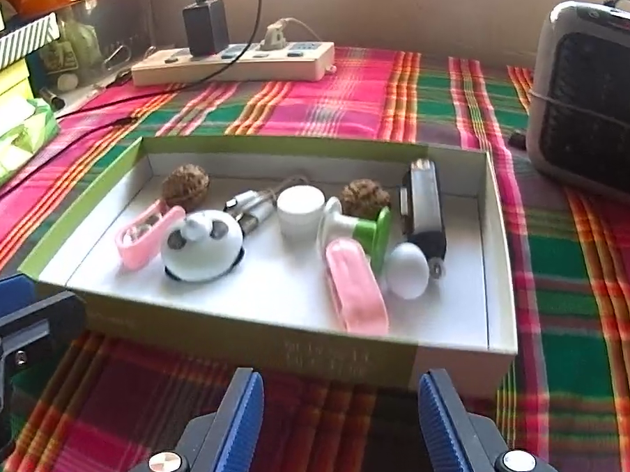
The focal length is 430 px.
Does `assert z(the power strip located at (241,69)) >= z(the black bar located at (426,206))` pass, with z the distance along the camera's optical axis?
yes
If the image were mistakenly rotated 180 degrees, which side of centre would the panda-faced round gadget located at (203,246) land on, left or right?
right
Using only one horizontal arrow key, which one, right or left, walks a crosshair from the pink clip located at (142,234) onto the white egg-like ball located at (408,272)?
right
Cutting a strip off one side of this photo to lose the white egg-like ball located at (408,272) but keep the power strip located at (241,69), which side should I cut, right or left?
right
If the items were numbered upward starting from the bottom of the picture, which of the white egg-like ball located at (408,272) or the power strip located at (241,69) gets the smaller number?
the white egg-like ball
